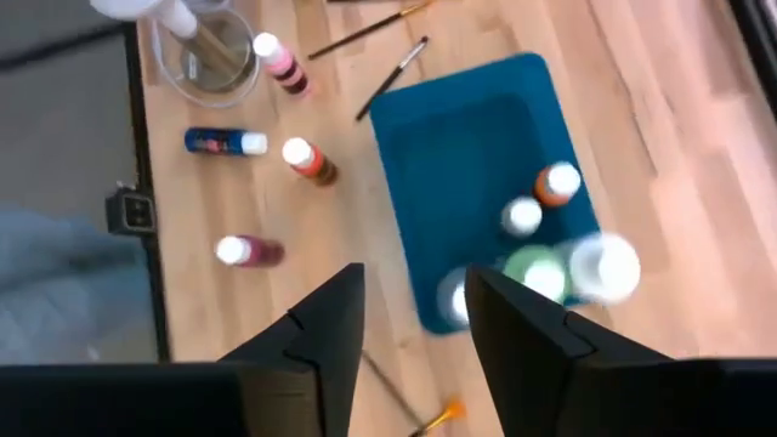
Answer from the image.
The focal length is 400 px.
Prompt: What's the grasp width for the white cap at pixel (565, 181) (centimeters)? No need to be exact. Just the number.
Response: 3

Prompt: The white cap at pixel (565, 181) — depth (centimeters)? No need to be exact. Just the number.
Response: 34

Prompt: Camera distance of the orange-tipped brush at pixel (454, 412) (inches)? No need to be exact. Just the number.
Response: 17

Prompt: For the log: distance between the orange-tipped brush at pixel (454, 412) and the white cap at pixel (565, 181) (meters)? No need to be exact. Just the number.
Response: 0.27

